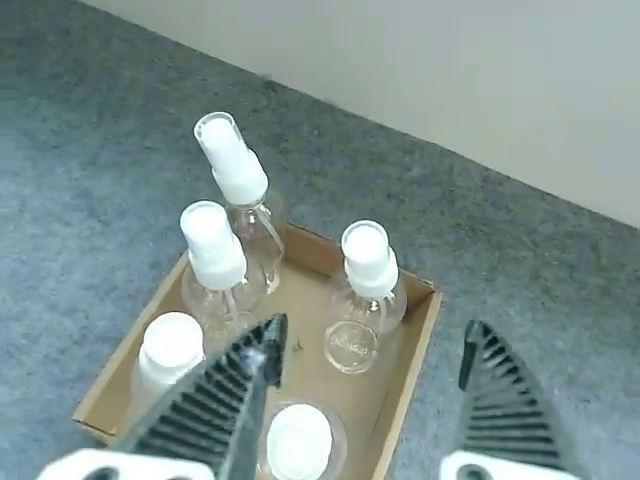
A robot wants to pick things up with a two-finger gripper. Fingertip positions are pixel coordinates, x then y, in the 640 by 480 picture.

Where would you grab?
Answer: [[291, 296], [438, 262]]

